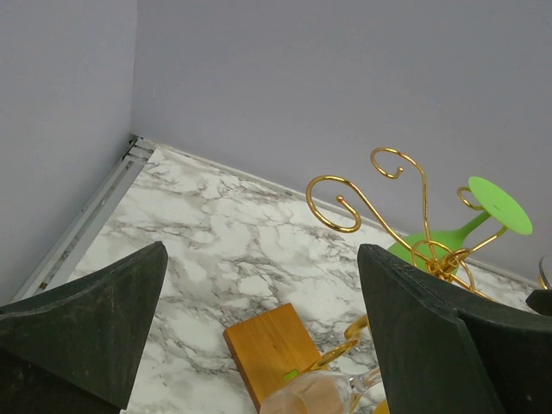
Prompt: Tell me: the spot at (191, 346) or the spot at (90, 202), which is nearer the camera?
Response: The spot at (191, 346)

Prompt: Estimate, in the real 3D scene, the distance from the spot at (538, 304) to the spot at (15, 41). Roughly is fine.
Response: About 49 cm

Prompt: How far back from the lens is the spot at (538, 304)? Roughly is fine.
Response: About 23 cm

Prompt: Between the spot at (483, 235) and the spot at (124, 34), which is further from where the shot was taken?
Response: The spot at (483, 235)

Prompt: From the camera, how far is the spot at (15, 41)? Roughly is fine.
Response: About 32 cm

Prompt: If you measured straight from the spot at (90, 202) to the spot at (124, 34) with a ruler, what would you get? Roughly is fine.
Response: About 28 cm

